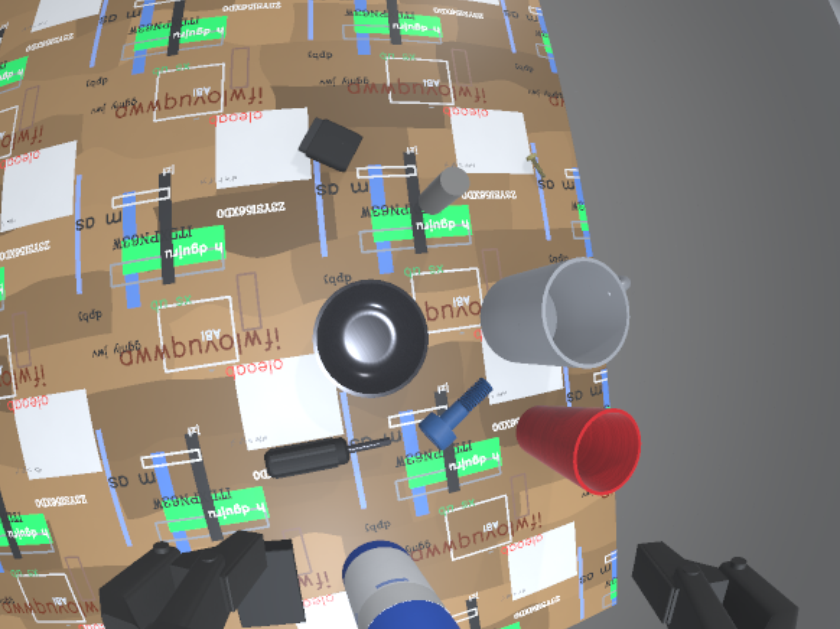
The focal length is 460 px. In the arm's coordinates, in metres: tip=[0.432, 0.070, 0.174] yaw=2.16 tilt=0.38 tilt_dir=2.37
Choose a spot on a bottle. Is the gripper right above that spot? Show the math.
Bottle: at (399, 609)
Going straight down, the gripper lands at: (337, 419)
Error right in the picture ≈ 0.023 m
Error up in the picture ≈ -0.110 m
Picture right, in the arm's axes = (cos(yaw), sin(yaw)) = (cos(2.16), sin(2.16)) = (-0.556, 0.831)
Picture up, in the arm's axes = (-sin(yaw), cos(yaw)) = (-0.831, -0.556)
Move = error right × picture right + error up × picture up = 0.023 × (-0.556, 0.831) + (-0.110) × (-0.831, -0.556) = (0.079, 0.080) m
New position = tip + move = (0.432, 0.070) + (0.079, 0.080) = (0.511, 0.150) m
Length of the move = √(0.079² + 0.080²) = 0.112 m
Lined up (within 0.02 m)? 0.112 ≥ 0.02, so no
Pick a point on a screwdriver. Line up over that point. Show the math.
Screwdriver: at (315, 456)
Going straight down, the gripper lands at: (337, 419)
Error right in the picture ≈ -0.020 m
Error up in the picture ≈ -0.025 m
Picture right, in the arm's axes = (cos(yaw), sin(yaw)) = (cos(2.16), sin(2.16)) = (-0.556, 0.831)
Picture up, in the arm's axes = (-sin(yaw), cos(yaw)) = (-0.831, -0.556)
Move = error right × picture right + error up × picture up = -0.020 × (-0.556, 0.831) + (-0.025) × (-0.831, -0.556) = (0.032, -0.003) m
New position = tip + move = (0.432, 0.070) + (0.032, -0.003) = (0.464, 0.067) m
Length of the move = √(0.032² + (-0.003)²) = 0.032 m
Lined up before moving (within 0.02 m)? 0.032 ≥ 0.02, so no
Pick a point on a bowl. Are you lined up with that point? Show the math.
Bowl: at (370, 338)
Going straight down, the gripper lands at: (337, 419)
Error right in the picture ≈ 0.024 m
Error up in the picture ≈ 0.067 m
Picture right, in the arm's axes = (cos(yaw), sin(yaw)) = (cos(2.16), sin(2.16)) = (-0.556, 0.831)
Picture up, in the arm's axes = (-sin(yaw), cos(yaw)) = (-0.831, -0.556)
Move = error right × picture right + error up × picture up = 0.024 × (-0.556, 0.831) + 0.067 × (-0.831, -0.556) = (-0.069, -0.017) m
New position = tip + move = (0.432, 0.070) + (-0.069, -0.017) = (0.363, 0.053) m
Length of the move = √((-0.069)² + (-0.017)²) = 0.071 m
Lined up (within 0.02 m)? 0.071 ≥ 0.02, so no
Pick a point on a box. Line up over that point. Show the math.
Box: at (274, 590)
Going straight down, the gripper lands at: (337, 419)
Error right in the picture ≈ -0.060 m
Error up in the picture ≈ -0.142 m
Picture right, in the arm's axes = (cos(yaw), sin(yaw)) = (cos(2.16), sin(2.16)) = (-0.556, 0.831)
Picture up, in the arm's axes = (-sin(yaw), cos(yaw)) = (-0.831, -0.556)
Move = error right × picture right + error up × picture up = -0.060 × (-0.556, 0.831) + (-0.142) × (-0.831, -0.556) = (0.151, 0.029) m
New position = tip + move = (0.432, 0.070) + (0.151, 0.029) = (0.583, 0.099) m
Length of the move = √(0.151² + 0.029²) = 0.154 m
Lined up before moving (within 0.02 m)? 0.154 ≥ 0.02, so no
